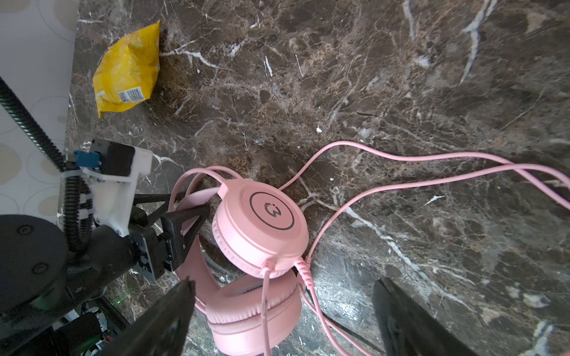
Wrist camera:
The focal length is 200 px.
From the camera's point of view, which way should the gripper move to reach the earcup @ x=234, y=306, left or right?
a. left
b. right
a
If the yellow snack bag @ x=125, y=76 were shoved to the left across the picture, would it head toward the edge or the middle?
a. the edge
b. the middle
a
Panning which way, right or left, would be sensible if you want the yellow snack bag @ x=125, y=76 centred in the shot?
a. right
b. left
b
